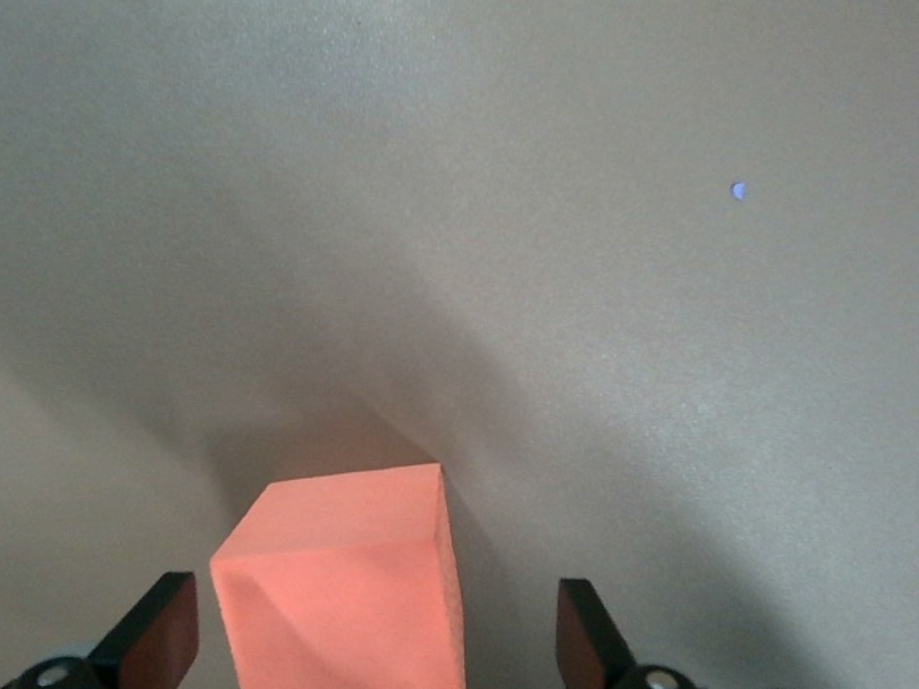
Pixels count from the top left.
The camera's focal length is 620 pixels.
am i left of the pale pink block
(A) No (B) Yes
A
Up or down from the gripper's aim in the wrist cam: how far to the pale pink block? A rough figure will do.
Up by 1 cm.
